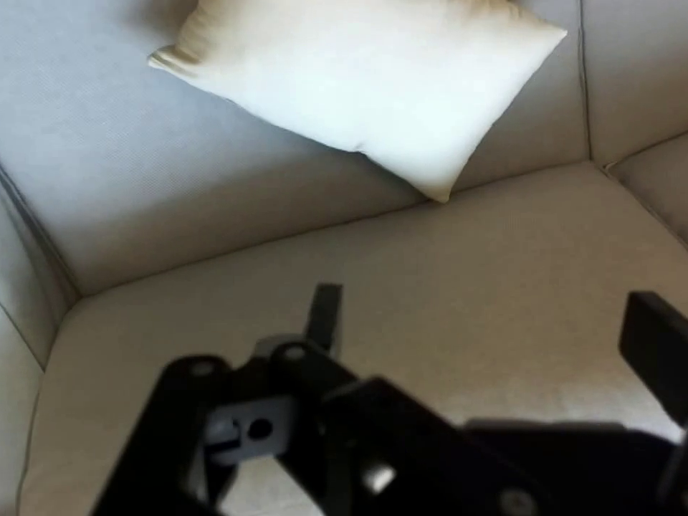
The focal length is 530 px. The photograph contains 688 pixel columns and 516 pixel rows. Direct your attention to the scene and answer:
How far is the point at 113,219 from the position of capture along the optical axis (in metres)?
0.780

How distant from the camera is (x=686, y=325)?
0.128 meters

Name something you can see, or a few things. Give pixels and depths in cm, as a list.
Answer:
- pillow (370, 79): 60.4 cm

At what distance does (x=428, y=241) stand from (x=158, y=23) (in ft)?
1.445

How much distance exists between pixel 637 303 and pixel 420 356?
1.382ft

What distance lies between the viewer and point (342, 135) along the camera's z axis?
0.641 m

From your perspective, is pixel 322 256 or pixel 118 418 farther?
pixel 322 256

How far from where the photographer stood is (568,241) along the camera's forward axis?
25.75 inches

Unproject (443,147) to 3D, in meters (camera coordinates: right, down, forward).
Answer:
(0.127, -0.141, 0.663)

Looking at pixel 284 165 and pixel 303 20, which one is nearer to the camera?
pixel 303 20

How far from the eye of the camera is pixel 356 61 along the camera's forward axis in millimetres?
593

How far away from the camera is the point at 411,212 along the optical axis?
30.90 inches

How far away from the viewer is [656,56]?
780 mm

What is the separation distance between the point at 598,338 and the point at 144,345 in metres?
0.543

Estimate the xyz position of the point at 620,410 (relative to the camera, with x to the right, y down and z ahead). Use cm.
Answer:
(25.8, 14.2, 47.5)

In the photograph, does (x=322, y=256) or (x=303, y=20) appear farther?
(x=322, y=256)

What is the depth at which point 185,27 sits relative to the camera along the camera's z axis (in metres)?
0.602

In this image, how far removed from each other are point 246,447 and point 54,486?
59.7 centimetres
